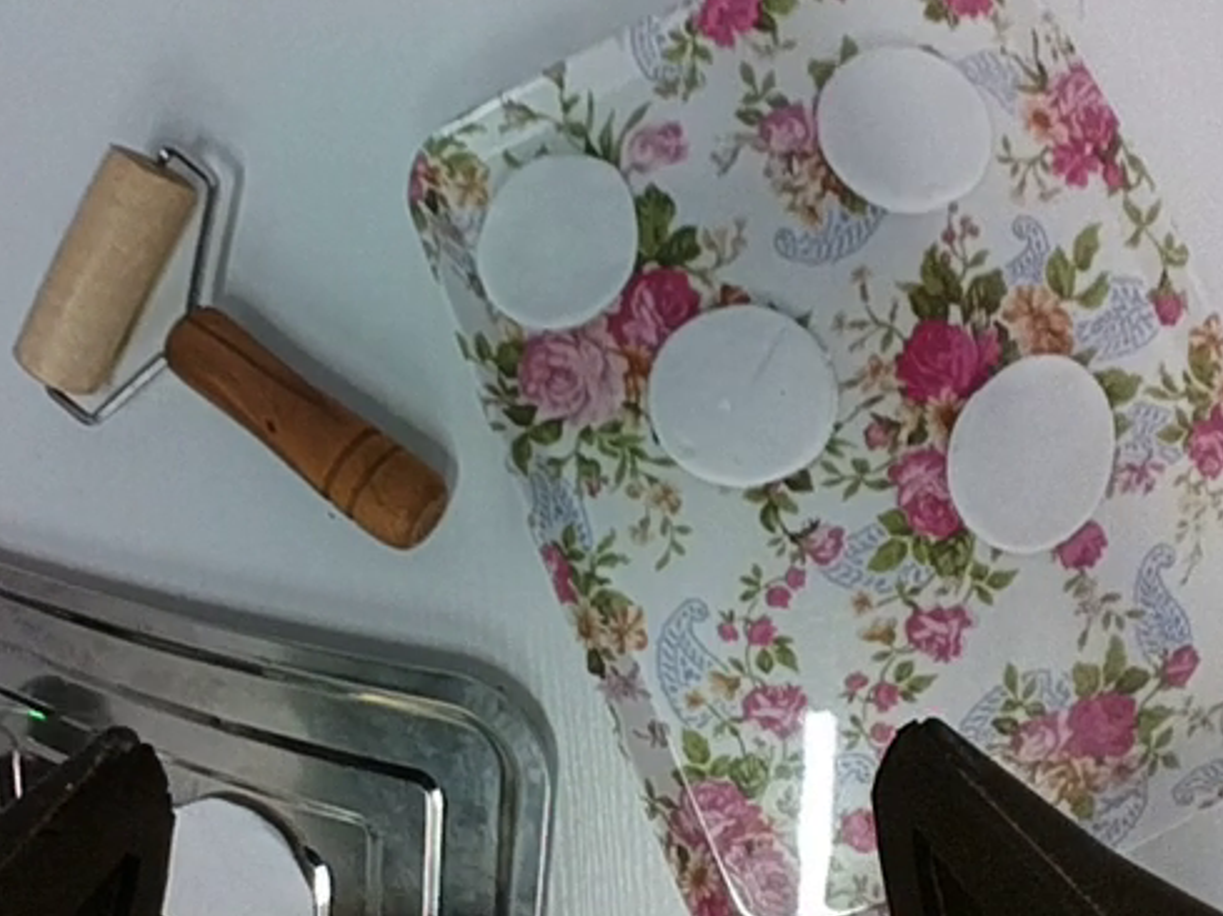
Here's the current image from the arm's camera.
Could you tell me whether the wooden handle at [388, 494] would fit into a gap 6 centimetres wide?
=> Yep.
